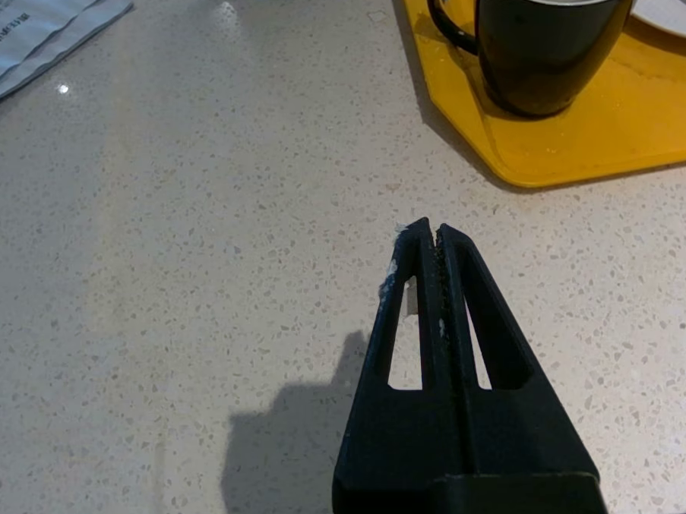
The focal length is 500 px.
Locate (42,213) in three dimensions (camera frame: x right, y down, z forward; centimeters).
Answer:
(-20.1, -2.9, 34.5)

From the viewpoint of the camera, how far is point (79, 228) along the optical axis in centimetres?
33.5

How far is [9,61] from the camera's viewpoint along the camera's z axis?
406 mm

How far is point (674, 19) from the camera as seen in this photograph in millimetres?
335

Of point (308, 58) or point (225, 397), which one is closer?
point (225, 397)

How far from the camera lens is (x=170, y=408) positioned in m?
0.28

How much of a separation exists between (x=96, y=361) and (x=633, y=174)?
1.139 ft

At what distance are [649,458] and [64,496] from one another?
0.30m

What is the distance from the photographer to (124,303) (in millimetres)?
307

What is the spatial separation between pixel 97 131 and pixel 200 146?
3.20 inches

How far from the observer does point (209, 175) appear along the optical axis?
0.34 m

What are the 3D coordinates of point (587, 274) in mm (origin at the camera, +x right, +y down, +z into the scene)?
(143, 10, 274)

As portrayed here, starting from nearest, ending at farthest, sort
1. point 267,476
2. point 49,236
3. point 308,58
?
point 267,476 → point 49,236 → point 308,58

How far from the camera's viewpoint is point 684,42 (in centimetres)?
33.7

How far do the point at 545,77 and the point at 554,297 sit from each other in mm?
130

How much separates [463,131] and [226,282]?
17.4 centimetres

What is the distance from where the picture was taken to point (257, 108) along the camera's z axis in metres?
0.36

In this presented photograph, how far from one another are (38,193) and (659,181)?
1.357 feet

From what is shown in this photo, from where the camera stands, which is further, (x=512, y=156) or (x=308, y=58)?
(x=308, y=58)

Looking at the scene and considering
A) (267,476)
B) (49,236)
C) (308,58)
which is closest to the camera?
(267,476)

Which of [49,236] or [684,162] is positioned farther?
[49,236]

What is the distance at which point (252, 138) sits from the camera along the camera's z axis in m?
0.35

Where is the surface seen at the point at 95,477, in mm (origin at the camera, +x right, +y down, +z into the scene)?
(-129, 116, 266)
